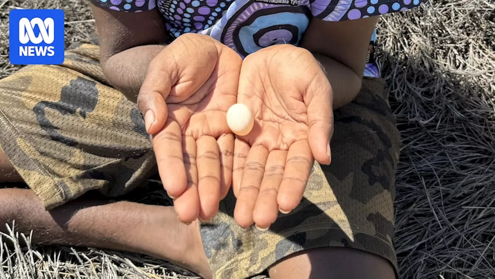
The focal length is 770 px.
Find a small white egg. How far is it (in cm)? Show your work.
Position in the image: (240, 119)
Edge pixels: (235, 104), (245, 135)
Span in pixels = sqrt((245 - 235)^2 + (135 - 104)^2) = 33 px
Actual span ≈ 2.6 cm
Distance = focal length * actual span / span in pixels = 770 * 2.6 / 33 = 60.7 cm
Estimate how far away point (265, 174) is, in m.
0.578
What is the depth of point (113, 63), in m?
0.724
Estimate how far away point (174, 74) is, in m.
0.600
